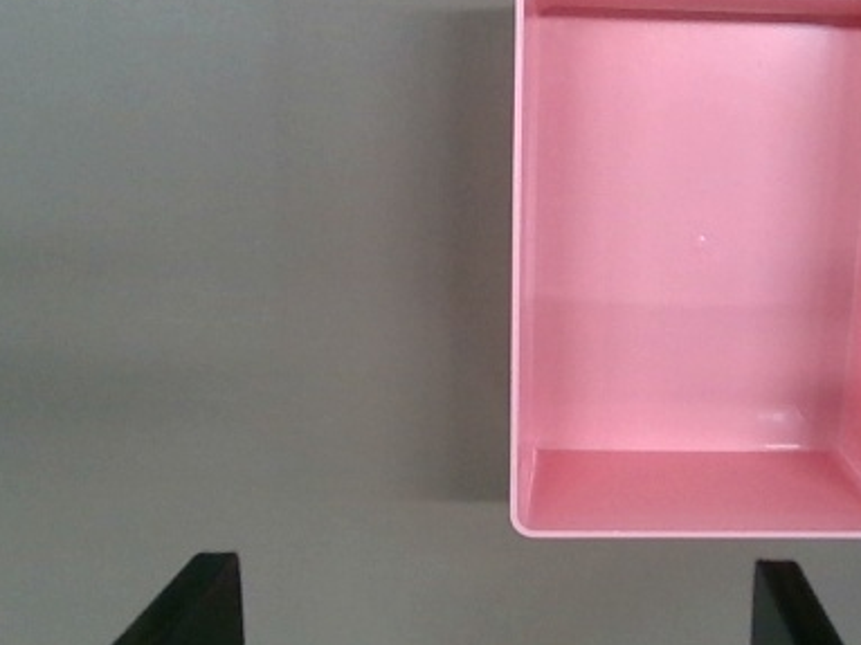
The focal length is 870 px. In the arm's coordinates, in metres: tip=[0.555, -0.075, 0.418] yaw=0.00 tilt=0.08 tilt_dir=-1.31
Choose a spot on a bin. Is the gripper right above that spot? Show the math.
Bin: pixel (724, 259)
Going straight down, the gripper lands at: (526, 252)
Gap right in the image ≈ 0.131 m
Gap up in the image ≈ -0.022 m
Image right, in the arm's axes = (cos(yaw), sin(yaw)) = (cos(0.00), sin(0.00)) = (1.000, 0.000)
Image up, in the arm's axes = (-sin(yaw), cos(yaw)) = (0.000, 1.000)
Move = gap right × image right + gap up × image up = 0.131 × (1.000, 0.000) + (-0.022) × (0.000, 1.000) = (0.131, -0.022) m
New position = tip + move = (0.555, -0.075) + (0.131, -0.022) = (0.686, -0.097) m
Distance to move = √(0.131² + (-0.022)²) = 0.133 m
Lined up (within 0.02 m)? 0.133 ≥ 0.02, so no
